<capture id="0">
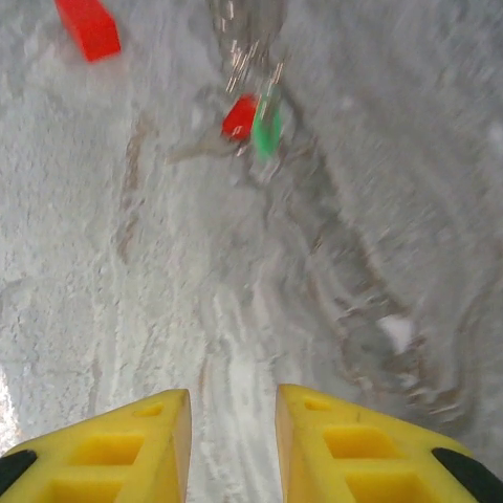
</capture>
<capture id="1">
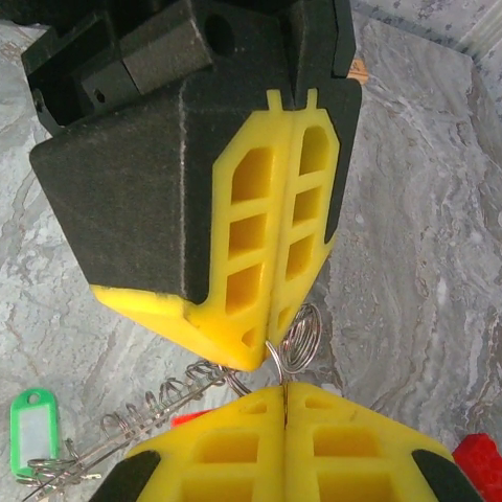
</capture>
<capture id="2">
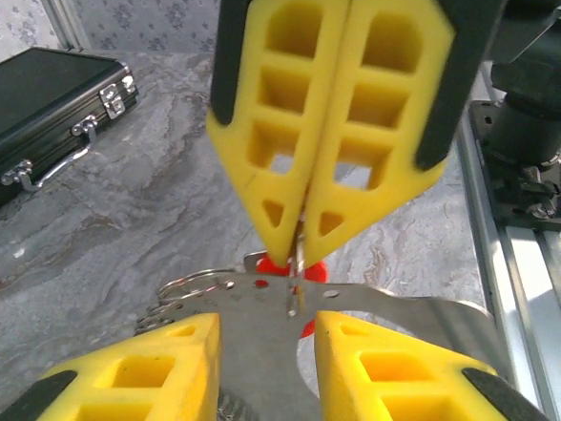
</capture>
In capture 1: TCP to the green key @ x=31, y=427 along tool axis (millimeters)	96
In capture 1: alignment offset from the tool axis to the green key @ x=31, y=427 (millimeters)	left: 141; down: 116
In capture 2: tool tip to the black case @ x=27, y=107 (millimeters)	445
